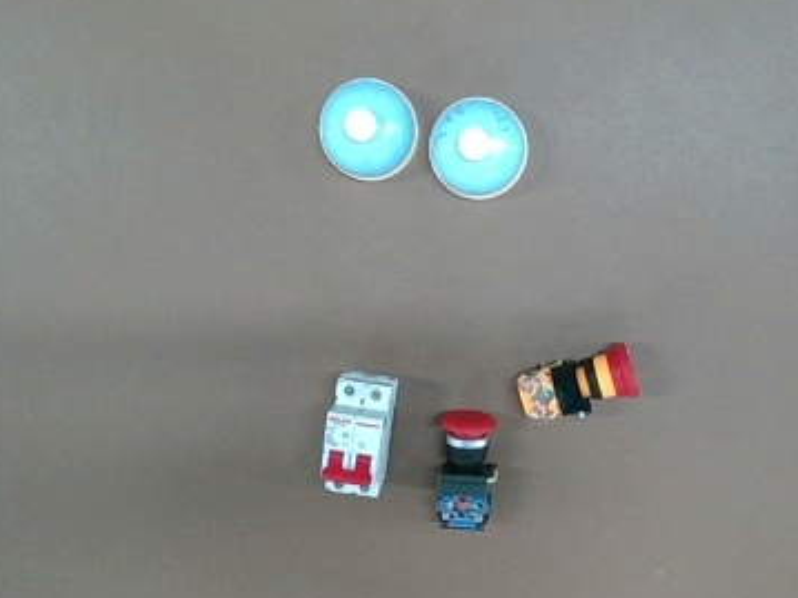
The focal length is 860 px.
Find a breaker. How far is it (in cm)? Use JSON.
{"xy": [361, 436], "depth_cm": 54.2}
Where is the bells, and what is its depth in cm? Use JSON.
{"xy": [370, 130], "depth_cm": 52.1}
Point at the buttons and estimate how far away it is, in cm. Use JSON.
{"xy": [465, 470], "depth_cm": 58.6}
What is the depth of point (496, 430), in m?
0.603
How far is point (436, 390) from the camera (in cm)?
59.8
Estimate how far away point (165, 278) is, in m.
0.586
